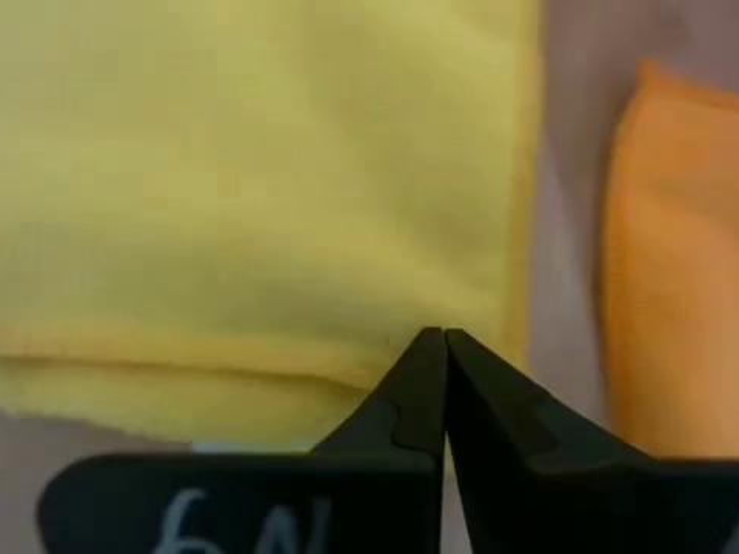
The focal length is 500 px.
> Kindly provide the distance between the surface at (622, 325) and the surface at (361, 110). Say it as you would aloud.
eighty-two millimetres
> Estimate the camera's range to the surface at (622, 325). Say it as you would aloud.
one hundred twenty millimetres
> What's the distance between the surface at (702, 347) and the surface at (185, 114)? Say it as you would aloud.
one hundred thirty-three millimetres
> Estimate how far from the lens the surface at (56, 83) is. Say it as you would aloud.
one hundred nine millimetres
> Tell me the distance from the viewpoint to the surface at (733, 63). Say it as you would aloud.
one hundred thirty-four millimetres
